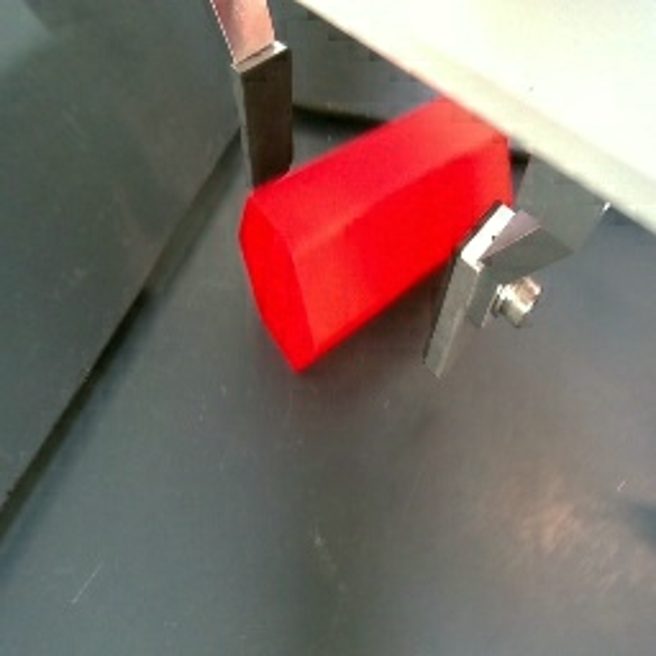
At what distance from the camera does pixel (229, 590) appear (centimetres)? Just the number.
11.3

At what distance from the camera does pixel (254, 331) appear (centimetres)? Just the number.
15.9

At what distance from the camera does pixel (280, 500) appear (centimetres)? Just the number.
12.6

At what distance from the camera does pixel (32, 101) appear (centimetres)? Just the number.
13.9

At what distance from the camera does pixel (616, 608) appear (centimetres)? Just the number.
11.3

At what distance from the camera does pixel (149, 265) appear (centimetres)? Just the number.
16.2

